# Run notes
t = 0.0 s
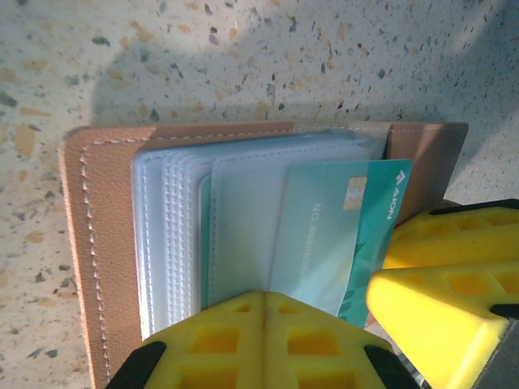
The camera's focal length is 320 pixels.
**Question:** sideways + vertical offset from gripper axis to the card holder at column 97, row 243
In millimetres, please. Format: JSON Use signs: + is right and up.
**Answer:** {"right_mm": -36, "up_mm": 33}

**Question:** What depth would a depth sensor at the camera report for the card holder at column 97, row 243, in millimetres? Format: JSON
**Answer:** {"value_mm": 67}

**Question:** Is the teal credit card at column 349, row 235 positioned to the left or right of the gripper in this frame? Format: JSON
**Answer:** {"value": "right"}

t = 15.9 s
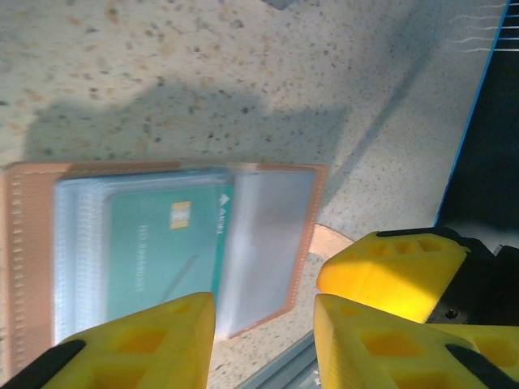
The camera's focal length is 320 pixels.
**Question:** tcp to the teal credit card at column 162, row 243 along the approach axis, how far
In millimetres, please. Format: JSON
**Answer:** {"value_mm": 30}

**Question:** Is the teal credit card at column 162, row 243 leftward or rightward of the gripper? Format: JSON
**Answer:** {"value": "left"}

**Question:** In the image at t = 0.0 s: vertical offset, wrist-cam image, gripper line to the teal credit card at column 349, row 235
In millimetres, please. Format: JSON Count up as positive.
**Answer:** {"up_mm": 12}

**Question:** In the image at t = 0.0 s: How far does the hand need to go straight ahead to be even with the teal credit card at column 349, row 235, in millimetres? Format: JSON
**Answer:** {"value_mm": 22}

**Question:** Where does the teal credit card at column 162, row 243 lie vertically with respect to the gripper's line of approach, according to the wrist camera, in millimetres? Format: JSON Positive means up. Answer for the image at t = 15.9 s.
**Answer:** {"up_mm": 2}

